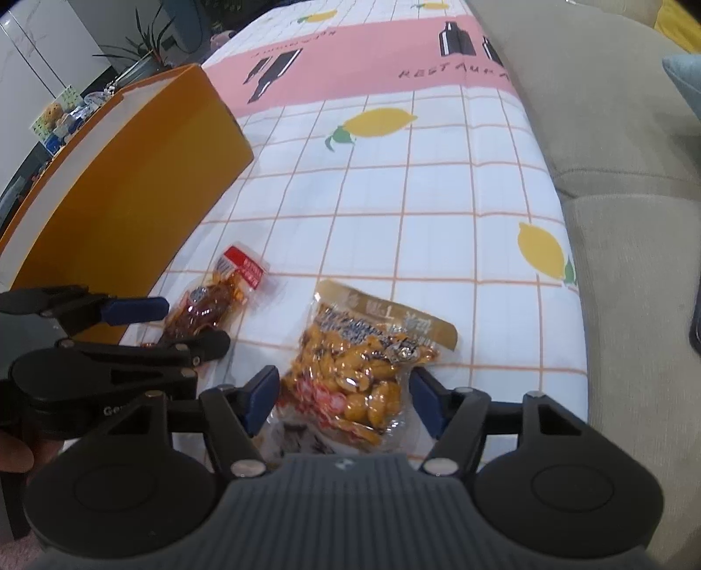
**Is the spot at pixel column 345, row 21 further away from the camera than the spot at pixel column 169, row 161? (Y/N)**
Y

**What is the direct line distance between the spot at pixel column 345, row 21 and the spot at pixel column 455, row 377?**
about 607mm

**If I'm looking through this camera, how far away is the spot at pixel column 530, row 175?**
about 193mm

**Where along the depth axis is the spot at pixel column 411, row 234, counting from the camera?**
about 199mm

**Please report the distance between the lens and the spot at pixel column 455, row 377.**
about 155mm

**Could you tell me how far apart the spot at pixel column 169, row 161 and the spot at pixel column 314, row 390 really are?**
about 205mm

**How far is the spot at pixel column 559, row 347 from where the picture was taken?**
about 144mm

